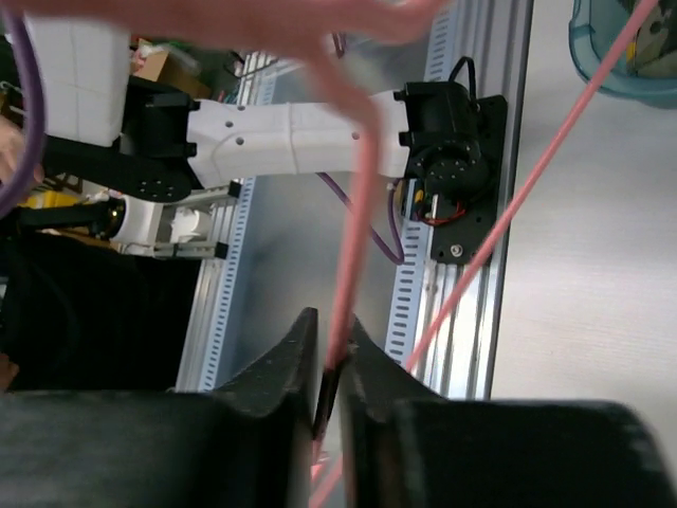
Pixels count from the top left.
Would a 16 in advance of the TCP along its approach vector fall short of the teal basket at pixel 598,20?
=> no
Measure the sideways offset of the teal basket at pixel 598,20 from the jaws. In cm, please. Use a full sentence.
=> The TCP must translate sideways to align with the teal basket at pixel 598,20, by 23.3 cm right.
